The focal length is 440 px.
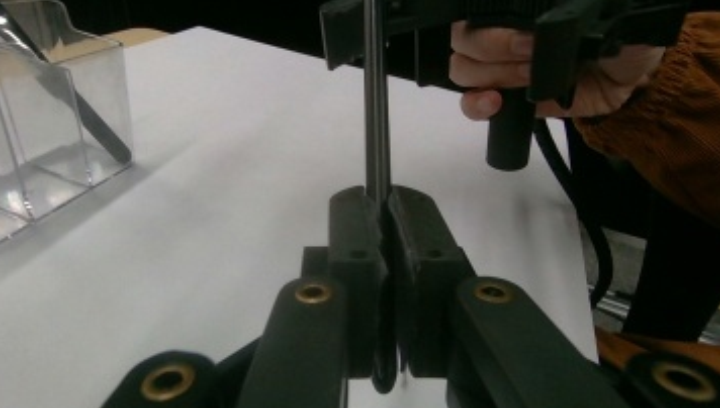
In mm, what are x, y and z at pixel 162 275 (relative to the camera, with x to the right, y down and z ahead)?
(-104, 38, 225)

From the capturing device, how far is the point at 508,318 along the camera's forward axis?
6.7 cm

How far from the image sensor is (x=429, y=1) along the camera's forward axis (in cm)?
19.9

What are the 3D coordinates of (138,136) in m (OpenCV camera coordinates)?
(-0.174, -0.053, 0.332)

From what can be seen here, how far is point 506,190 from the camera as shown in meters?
0.372

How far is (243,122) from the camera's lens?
0.384 m

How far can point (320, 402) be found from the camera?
0.167 ft

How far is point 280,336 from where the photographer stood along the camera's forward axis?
0.061 metres

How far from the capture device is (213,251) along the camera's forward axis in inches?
9.70

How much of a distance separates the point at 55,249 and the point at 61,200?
0.126 feet

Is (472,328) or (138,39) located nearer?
(472,328)

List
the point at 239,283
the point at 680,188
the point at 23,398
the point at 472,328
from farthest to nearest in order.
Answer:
the point at 680,188, the point at 239,283, the point at 23,398, the point at 472,328

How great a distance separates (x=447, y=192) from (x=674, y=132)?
150 mm

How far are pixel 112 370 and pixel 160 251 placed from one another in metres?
0.075

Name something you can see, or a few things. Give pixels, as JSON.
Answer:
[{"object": "thin black makeup brush", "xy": [373, 83]}]

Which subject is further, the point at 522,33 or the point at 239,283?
the point at 239,283

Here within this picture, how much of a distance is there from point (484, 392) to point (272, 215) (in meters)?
0.230

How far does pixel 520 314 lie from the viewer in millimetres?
67
